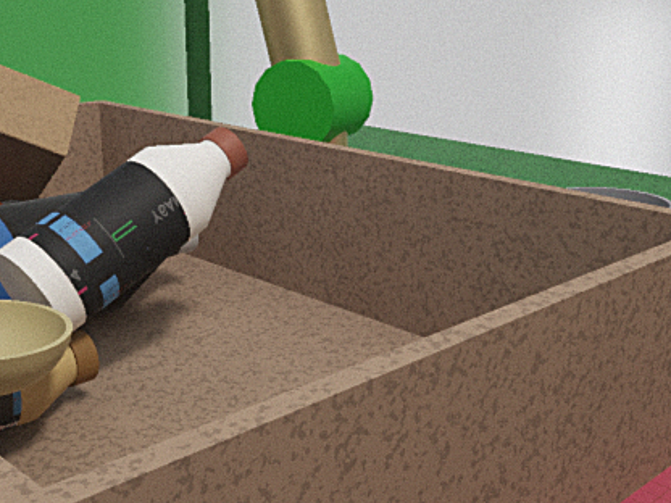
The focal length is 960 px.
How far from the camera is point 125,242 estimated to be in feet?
1.697

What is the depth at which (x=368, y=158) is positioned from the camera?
0.653 meters

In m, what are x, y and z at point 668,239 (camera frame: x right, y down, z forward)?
(0.177, -0.006, 0.510)

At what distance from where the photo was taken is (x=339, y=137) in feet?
2.693

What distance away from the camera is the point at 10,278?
0.514 metres

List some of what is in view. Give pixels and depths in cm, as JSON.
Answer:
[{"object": "bottle", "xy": [120, 226], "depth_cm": 51.7}]

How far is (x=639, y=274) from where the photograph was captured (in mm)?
415

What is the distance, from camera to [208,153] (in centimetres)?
56.7

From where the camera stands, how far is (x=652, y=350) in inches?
17.42

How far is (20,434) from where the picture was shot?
50.4 centimetres
